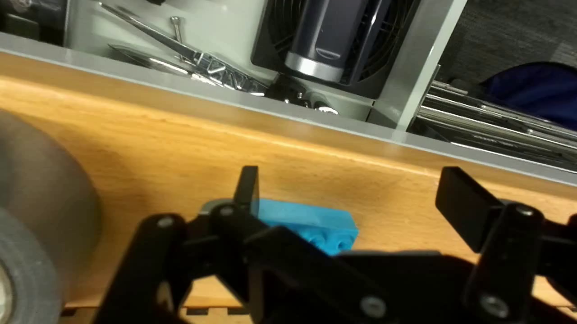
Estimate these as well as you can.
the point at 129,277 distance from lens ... 8.3 cm
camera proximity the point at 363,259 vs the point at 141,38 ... the point at 363,259
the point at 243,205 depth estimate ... 12.4 cm
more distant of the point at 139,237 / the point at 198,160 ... the point at 198,160
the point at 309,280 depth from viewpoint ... 7.6 cm
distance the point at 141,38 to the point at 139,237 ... 25.1 cm
